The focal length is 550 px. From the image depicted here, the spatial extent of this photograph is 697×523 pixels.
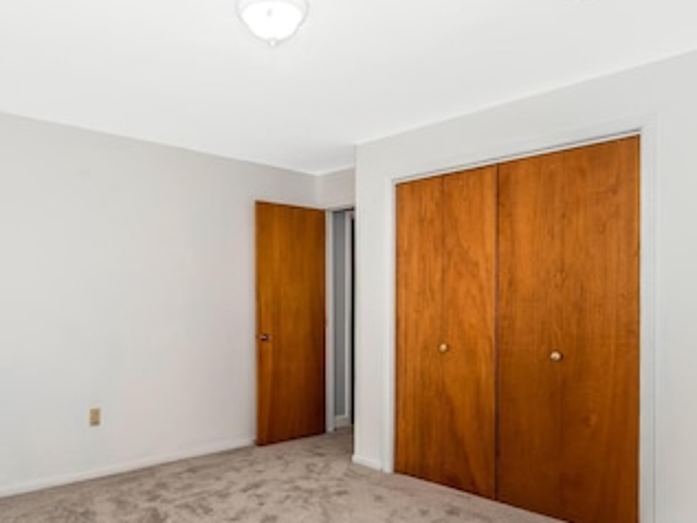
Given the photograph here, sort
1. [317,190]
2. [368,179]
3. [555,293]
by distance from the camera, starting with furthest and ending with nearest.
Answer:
[317,190], [368,179], [555,293]

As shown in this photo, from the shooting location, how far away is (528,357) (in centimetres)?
318

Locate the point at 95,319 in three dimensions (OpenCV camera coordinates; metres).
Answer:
(-1.73, 0.40, 3.49)

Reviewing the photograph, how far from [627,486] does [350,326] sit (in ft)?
9.37

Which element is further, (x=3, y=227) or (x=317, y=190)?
(x=317, y=190)

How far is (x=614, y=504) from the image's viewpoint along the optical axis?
2818mm

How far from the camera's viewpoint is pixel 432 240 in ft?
12.0

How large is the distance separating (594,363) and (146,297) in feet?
9.34

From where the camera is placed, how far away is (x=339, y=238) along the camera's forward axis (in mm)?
5229

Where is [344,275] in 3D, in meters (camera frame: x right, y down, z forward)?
(-0.08, 0.16, 5.21)

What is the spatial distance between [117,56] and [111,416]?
231cm

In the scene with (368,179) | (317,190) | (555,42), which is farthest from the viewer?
(317,190)

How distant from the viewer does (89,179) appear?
3.52 m

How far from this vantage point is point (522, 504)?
3129 millimetres

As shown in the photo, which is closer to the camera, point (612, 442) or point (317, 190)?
point (612, 442)

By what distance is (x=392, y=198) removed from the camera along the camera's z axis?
389 centimetres

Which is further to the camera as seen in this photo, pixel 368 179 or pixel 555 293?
pixel 368 179

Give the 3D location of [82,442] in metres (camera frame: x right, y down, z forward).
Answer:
(-1.78, 1.21, 3.33)

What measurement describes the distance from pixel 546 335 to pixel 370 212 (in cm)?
147

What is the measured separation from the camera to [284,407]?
4.52 m

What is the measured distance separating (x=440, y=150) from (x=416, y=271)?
78cm

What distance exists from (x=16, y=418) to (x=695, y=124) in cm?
393

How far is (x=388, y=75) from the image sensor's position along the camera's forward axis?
9.55 ft
